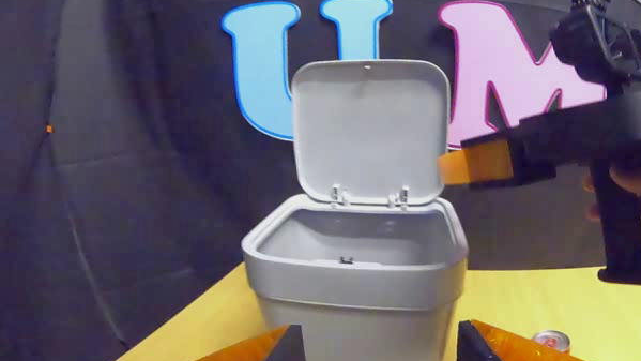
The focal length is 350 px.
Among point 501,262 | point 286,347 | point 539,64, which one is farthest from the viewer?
point 501,262

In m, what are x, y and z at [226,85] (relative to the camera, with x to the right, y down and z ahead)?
(-0.195, -0.213, 0.648)

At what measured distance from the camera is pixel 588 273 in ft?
1.975

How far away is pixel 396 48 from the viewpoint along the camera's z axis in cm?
55.0

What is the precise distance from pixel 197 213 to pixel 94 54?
50.6 centimetres

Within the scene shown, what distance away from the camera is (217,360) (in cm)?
10.9

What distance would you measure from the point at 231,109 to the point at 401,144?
40.0cm

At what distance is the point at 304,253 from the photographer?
0.457m

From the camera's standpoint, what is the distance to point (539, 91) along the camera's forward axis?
1.629ft

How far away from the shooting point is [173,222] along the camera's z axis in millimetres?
841

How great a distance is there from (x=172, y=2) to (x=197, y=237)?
640 mm

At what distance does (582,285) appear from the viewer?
0.564 metres

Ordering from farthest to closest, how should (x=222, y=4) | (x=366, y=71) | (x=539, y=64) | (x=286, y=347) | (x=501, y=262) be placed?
(x=501, y=262) > (x=222, y=4) > (x=539, y=64) > (x=366, y=71) > (x=286, y=347)

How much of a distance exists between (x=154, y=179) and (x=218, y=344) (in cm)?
48.5

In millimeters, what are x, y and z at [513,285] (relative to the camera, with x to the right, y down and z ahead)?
(409, 267, 629)

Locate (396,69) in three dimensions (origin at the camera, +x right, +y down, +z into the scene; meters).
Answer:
(0.086, -0.148, 0.373)

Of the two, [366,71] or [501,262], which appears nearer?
[366,71]

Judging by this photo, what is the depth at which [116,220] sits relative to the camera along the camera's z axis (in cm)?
74.0

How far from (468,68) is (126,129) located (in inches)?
29.66

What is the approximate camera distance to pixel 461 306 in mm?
589

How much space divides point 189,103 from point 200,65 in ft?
0.316

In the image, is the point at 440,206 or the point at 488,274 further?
the point at 488,274

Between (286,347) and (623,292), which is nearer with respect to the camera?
(286,347)
